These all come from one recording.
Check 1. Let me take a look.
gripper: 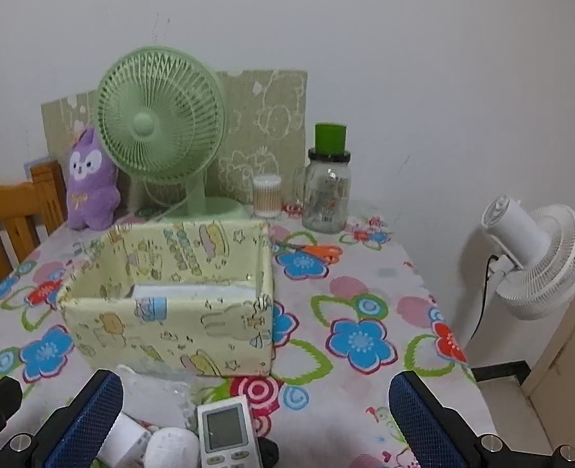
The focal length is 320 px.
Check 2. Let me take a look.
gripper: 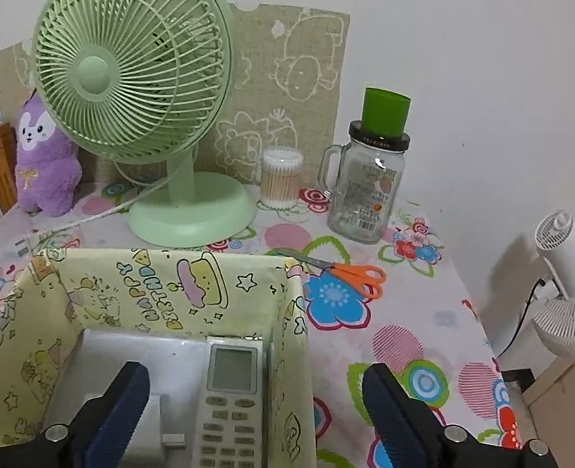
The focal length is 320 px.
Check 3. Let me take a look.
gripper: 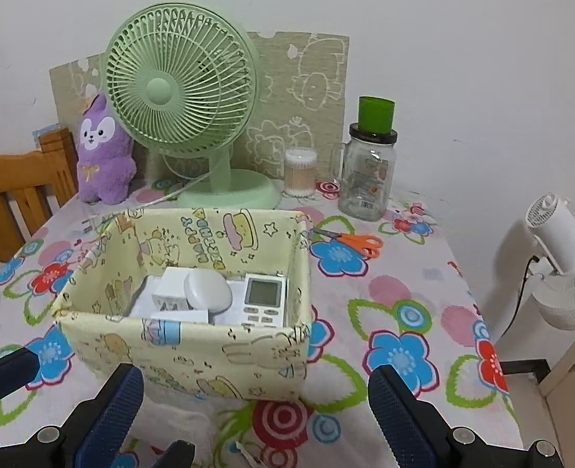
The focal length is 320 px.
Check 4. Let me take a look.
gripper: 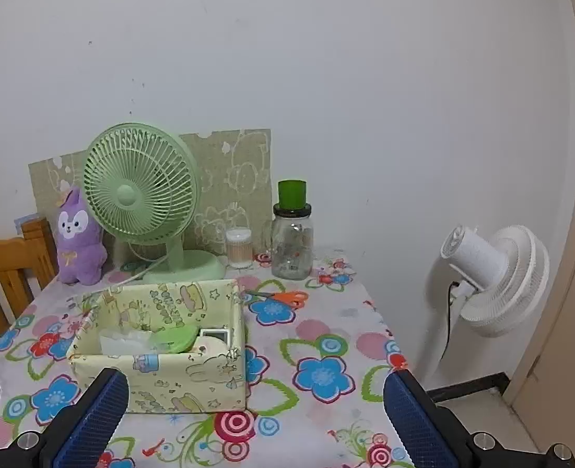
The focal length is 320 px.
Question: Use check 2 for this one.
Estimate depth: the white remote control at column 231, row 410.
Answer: I'd say 0.186 m.

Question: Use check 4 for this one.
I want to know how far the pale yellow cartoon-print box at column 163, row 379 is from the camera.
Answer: Approximately 0.290 m.

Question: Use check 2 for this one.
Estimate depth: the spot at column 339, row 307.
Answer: 0.311 m.

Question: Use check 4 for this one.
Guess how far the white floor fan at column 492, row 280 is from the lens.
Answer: 0.641 m, roughly.

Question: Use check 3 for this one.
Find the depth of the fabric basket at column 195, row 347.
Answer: The camera is 0.198 m from the fabric basket at column 195, row 347.

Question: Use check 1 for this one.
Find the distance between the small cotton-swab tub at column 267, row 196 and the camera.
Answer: Looks like 0.608 m.

